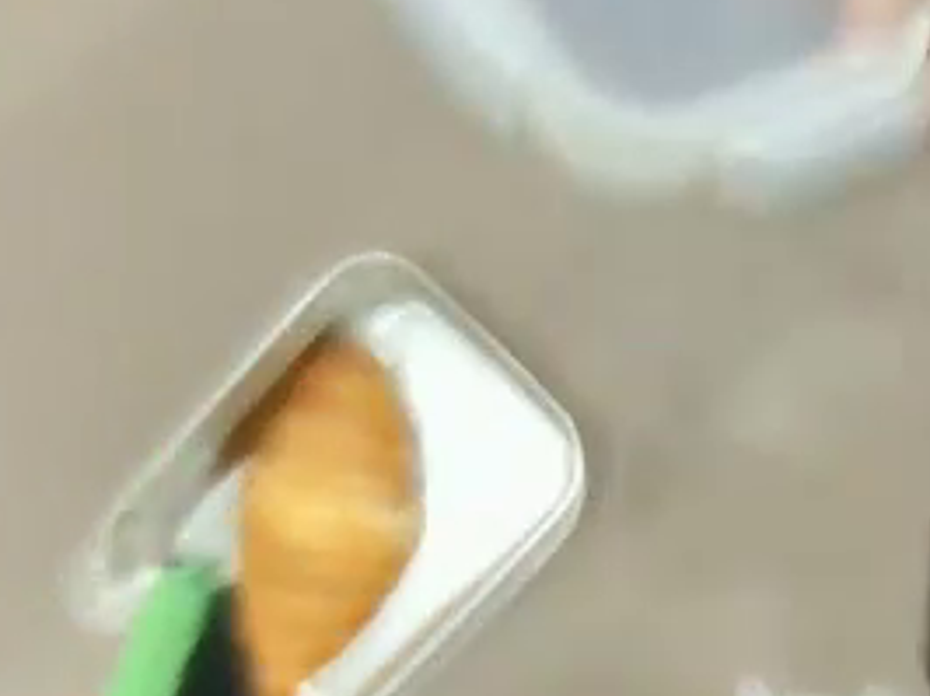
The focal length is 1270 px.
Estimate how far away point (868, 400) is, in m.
0.49
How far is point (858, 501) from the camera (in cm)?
48.9
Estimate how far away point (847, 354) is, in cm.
49.5
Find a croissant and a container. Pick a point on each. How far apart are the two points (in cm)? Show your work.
Croissant: pixel (330, 484), depth ≈ 47.2 cm
Container: pixel (501, 449), depth ≈ 50.6 cm
Offset in the image plane ≈ 6.3 cm
Depth offset = 50.6 - 47.2 = 3.4 cm
Distance = √(offset in the image plane² + depth offset²) = √(6.3² + 3.4²) = 7.2 cm
